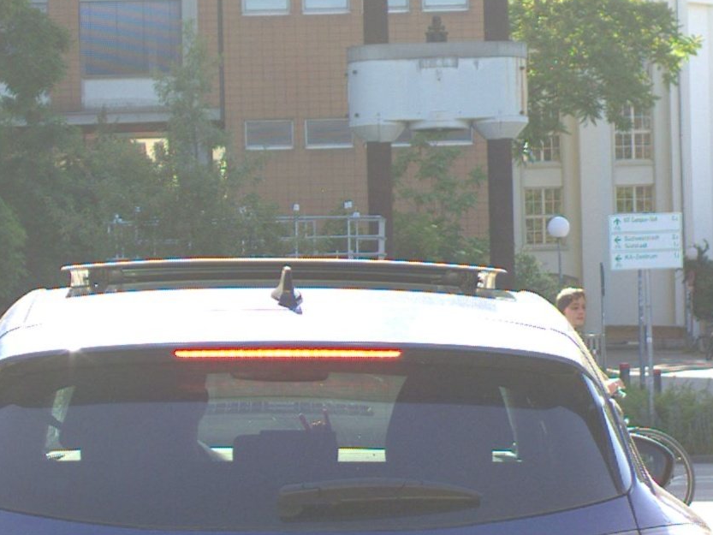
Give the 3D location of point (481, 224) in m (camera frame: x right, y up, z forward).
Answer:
(2.74, 0.93, 64.21)

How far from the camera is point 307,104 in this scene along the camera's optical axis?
79.7m

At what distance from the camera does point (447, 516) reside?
16.1 ft

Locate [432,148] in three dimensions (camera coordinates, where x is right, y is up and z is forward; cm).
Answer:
(175, 271, 6742)

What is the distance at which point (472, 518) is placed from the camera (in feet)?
16.4

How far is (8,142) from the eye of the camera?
6325 cm

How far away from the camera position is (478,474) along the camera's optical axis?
5082 mm

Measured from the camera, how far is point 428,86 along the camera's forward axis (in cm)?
5799

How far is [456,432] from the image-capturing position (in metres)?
5.10

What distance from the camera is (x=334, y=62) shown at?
261 ft

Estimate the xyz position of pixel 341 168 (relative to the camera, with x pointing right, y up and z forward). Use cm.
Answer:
(-40, 267, 7964)

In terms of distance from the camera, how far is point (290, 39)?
261 ft

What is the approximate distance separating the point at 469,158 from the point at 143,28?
48.0 ft
